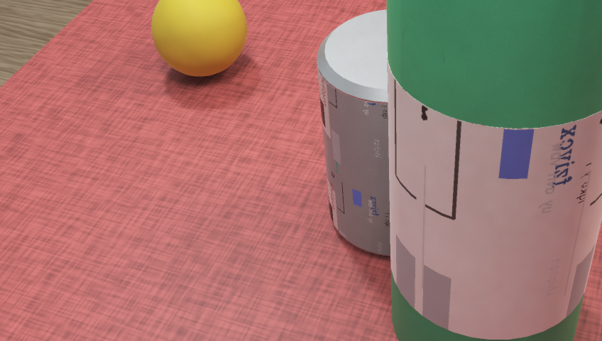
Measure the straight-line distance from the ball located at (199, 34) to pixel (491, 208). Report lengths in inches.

11.2in

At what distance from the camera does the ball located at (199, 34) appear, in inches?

20.7in

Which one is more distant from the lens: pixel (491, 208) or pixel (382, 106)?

Pixel (382, 106)

